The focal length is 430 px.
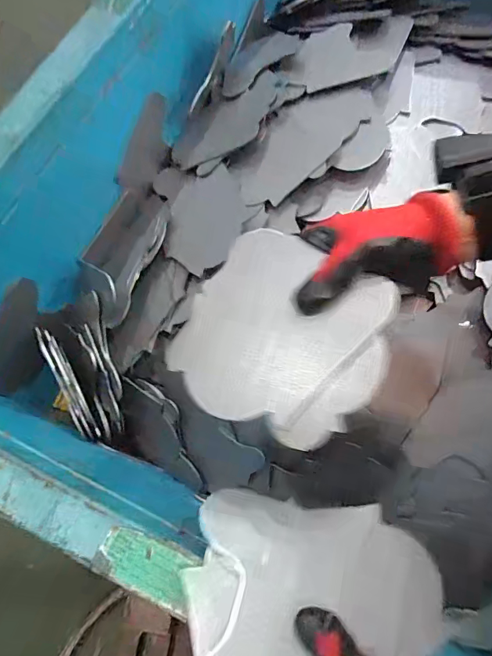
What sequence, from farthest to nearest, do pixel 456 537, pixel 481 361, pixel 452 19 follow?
pixel 452 19 → pixel 481 361 → pixel 456 537

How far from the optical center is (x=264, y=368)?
0.308 m

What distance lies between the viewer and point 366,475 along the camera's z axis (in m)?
0.502

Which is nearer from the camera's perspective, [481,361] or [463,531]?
[463,531]

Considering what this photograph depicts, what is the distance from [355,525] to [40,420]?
39.9cm

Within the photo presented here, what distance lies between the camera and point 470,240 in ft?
0.980

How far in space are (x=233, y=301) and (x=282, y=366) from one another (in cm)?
6.3

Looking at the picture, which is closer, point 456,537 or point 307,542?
point 307,542

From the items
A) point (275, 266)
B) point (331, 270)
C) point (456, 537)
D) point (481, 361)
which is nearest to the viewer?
point (331, 270)

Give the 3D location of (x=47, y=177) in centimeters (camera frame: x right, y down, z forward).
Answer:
(-24.4, -18.8, 57.9)

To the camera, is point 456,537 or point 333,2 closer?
point 456,537

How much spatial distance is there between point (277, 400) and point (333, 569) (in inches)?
4.99

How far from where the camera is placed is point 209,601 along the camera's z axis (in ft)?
0.917

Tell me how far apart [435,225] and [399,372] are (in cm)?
27.5

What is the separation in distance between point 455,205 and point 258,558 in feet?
0.936

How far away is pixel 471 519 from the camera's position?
463 mm

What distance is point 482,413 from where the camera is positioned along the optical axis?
498 mm

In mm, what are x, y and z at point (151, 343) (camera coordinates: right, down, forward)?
(-115, 21, 560)

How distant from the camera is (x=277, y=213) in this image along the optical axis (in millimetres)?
559

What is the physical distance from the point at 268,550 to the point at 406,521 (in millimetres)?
250

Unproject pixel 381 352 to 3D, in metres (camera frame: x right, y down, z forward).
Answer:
(0.095, 0.018, 0.288)

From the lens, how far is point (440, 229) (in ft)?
0.956

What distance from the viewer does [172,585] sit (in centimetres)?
30.6
